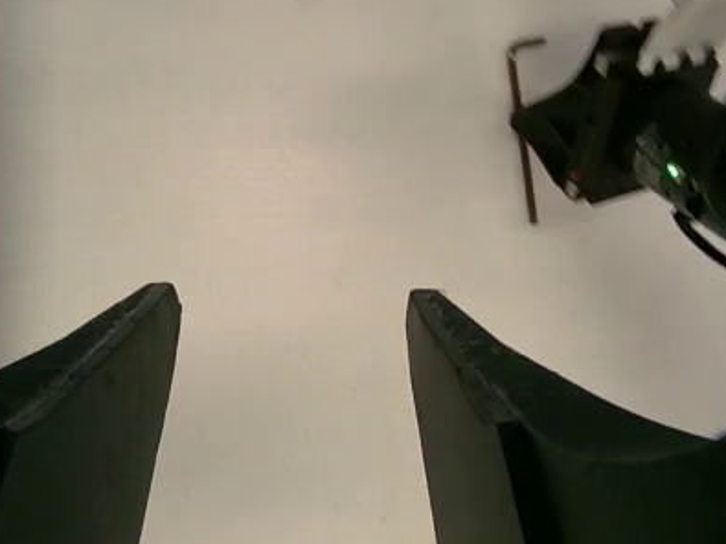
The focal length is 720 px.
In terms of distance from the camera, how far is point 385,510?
471 millimetres

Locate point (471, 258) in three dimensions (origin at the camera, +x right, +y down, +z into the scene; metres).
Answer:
(0.071, -0.010, 0.482)

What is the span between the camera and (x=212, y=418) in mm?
409

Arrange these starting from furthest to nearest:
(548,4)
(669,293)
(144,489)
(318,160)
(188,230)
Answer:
(669,293) → (548,4) → (318,160) → (188,230) → (144,489)

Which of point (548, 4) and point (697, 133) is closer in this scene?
point (697, 133)

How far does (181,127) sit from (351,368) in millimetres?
178

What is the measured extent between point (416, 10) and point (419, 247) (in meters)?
0.149

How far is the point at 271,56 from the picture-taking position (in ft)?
1.314

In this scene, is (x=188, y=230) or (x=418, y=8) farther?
(x=418, y=8)

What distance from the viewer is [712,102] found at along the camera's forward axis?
36.1 centimetres

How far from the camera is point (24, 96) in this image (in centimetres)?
34.2

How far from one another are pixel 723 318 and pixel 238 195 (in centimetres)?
42.8

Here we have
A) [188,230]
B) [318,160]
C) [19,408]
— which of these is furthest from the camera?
[318,160]

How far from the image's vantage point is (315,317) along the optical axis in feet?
1.417

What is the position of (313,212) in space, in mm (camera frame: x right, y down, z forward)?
(-30, -36, 424)

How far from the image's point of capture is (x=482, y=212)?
48.2 cm

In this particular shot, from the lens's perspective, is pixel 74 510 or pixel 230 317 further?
pixel 230 317

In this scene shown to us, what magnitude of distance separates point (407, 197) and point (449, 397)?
0.349 metres

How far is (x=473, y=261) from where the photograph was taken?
48.3 cm

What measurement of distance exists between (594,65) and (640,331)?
25.0 centimetres

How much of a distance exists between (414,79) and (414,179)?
2.45 inches

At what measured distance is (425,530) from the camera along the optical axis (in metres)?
0.488

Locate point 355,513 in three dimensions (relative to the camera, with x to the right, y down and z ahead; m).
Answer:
(-0.005, 0.150, 0.461)
